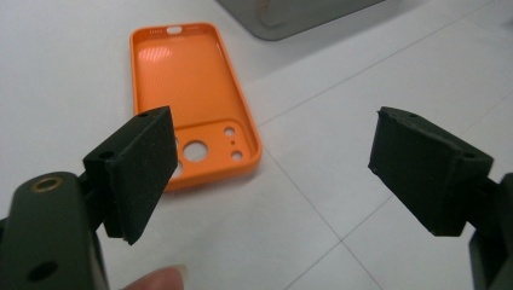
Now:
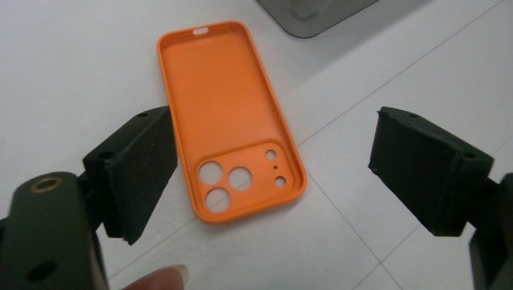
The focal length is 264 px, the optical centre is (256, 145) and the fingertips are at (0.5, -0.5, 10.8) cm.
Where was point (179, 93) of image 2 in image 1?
[145, 79]
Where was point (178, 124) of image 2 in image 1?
[140, 104]
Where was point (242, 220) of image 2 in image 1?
[192, 190]
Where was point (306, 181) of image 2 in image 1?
[261, 151]
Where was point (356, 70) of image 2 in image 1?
[318, 68]
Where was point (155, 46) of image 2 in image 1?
[129, 38]
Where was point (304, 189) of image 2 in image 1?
[258, 159]
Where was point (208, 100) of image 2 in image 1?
[173, 85]
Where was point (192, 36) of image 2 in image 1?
[166, 34]
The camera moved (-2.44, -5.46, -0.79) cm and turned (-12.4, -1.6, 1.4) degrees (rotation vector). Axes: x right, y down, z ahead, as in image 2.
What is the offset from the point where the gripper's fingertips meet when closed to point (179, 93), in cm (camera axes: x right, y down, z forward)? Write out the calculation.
Match in image 1: (145, 79)
Lens distortion: small
With the camera's turn undone = (145, 79) rotated by (12.4, 1.6, -1.4) degrees = (143, 18)
Parallax in y = 18 - 93 = -75 px
Pixels from centre = 18 - 145 = -127 px
Depth = (focal length * move down - pixels from centre * move ahead) / parallax = (264 * (-5.46) - (-127) * (-0.79)) / (-75) = (-1441.44 - 100.33) / (-75) = -1541.77 / (-75) = 20.6 cm
Right of the camera = (x - centre x) * depth / focal length = (179 - 256) * 20.6 / 264 = -6.0 cm
Down from the camera = (y - centre y) * depth / focal length = (93 - 145) * 20.6 / 264 = -4.1 cm
From the fingertips = (right, down, depth) - fingertips = (-6.0, -4.1, 20.6) - (0.5, -0.5, 10.8) = (-6.5, -3.6, 9.8) cm
Between the fingers? no
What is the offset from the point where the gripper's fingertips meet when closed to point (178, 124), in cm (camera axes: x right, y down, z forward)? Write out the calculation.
Match in image 1: (140, 104)
Lens distortion: small
With the camera's turn undone = (140, 104) rotated by (12.4, 1.6, -1.4) degrees = (141, 46)
Parallax in y = 46 - 124 = -78 px
Pixels from centre = 46 - 145 = -99 px
Depth = (focal length * move down - pixels from centre * move ahead) / parallax = (264 * (-5.46) - (-99) * (-0.79)) / (-78) = (-1441.44 - 78.21) / (-78) = -1519.65 / (-78) = 19.5 cm
Right of the camera = (x - centre x) * depth / focal length = (178 - 256) * 19.5 / 264 = -5.8 cm
Down from the camera = (y - centre y) * depth / focal length = (124 - 145) * 19.5 / 264 = -1.6 cm
From the fingertips = (right, down, depth) - fingertips = (-5.8, -1.6, 19.5) - (0.5, -0.5, 10.8) = (-6.3, -1.1, 8.7) cm
Between the fingers? no
